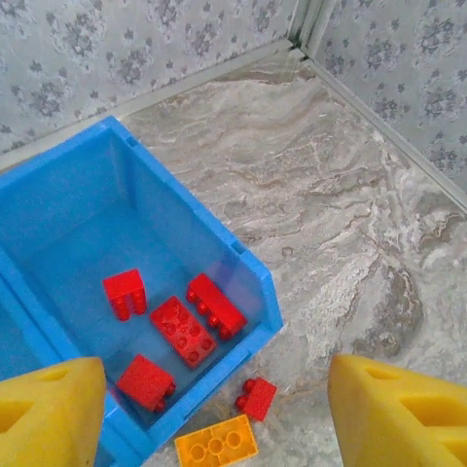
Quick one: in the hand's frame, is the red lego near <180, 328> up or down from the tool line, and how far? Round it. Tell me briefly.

You'd move 16 centimeters down.

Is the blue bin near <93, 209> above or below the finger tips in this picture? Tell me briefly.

In the picture, the blue bin near <93, 209> is above the finger tips.

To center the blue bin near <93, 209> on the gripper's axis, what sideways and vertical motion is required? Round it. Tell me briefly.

Go 13 centimeters to the left and 8 centimeters down.

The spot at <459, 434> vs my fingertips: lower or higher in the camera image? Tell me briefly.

The spot at <459, 434> is lower in the camera image.

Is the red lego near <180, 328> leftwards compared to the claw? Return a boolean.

true

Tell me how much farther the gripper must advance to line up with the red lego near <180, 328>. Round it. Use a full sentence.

The approach-axis offset between the TCP and the red lego near <180, 328> is 21 centimeters.

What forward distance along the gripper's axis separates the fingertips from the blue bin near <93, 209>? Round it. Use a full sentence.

Projected onto the approach axis, the distance from the fingertips to the blue bin near <93, 209> comes to 31 centimeters.

